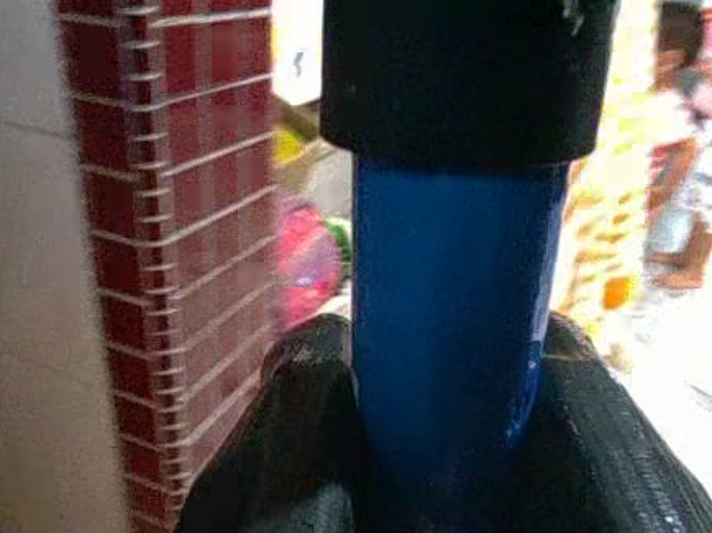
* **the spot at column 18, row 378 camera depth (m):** 0.652
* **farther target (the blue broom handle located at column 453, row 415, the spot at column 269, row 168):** spot at column 269, row 168
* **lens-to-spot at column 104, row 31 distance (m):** 0.429
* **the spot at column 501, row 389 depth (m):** 0.064
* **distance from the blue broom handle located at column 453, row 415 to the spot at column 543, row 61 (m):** 0.033
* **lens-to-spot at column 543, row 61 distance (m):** 0.057
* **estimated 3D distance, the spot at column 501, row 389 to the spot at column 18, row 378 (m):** 0.688
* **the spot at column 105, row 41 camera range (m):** 0.431
